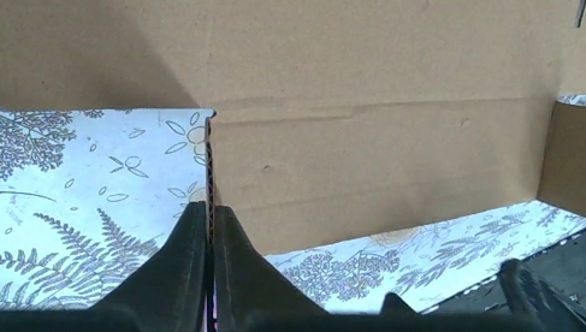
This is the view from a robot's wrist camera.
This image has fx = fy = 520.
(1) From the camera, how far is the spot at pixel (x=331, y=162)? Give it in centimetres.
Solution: 26.5
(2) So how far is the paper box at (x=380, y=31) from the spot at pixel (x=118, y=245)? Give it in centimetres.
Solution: 16.1
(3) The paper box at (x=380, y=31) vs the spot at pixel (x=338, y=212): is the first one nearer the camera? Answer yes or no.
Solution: yes
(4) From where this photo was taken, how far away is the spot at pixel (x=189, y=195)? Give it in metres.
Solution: 0.249
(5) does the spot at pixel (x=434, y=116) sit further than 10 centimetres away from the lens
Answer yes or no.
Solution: yes
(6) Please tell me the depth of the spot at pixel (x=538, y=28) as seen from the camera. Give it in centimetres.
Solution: 27.7
